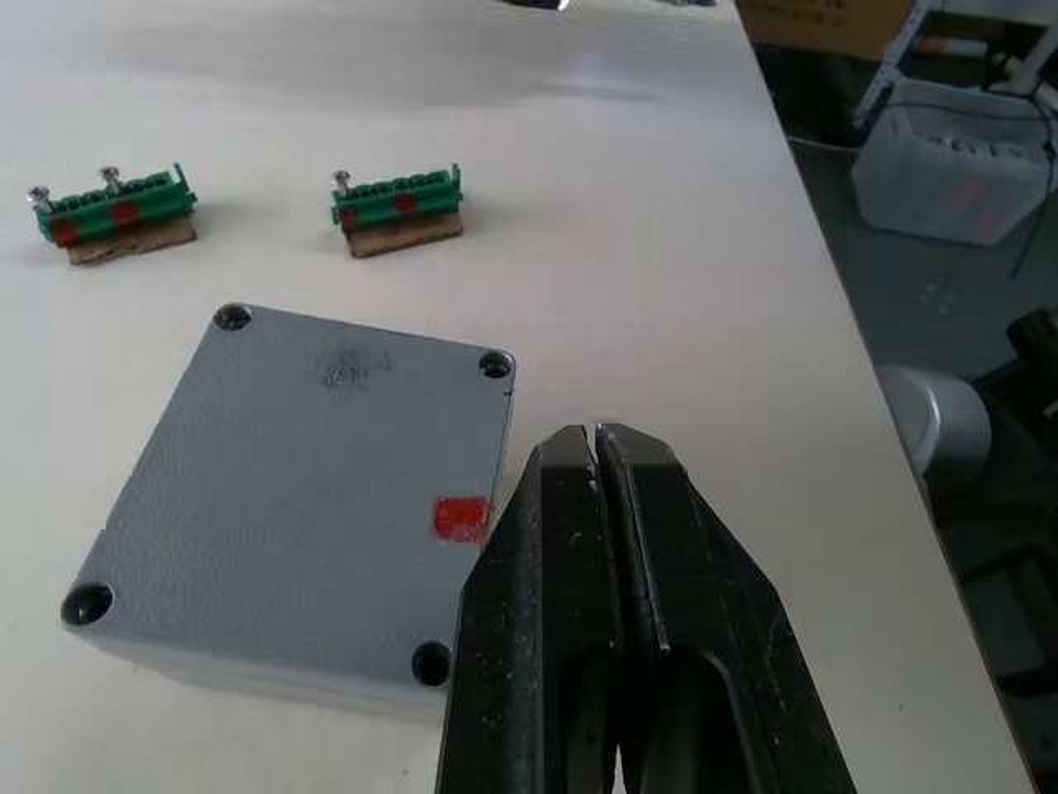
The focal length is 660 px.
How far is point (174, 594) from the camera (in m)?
0.117
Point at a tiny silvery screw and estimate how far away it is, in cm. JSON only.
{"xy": [108, 172], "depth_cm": 21.7}
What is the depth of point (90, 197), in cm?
22.3
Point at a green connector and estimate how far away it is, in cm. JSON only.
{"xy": [424, 194], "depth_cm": 23.9}
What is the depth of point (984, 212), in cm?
122.5
